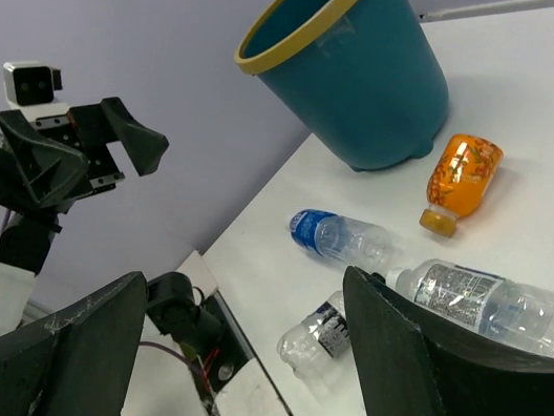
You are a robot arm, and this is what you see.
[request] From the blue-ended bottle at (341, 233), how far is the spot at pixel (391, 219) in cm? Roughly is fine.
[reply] 8 cm
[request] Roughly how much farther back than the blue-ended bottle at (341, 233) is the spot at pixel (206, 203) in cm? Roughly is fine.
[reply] 33 cm
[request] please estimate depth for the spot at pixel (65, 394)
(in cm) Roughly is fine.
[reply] 8 cm
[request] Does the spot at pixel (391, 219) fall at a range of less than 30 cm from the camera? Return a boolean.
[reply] false
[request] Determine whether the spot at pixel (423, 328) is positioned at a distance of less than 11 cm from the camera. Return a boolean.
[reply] true
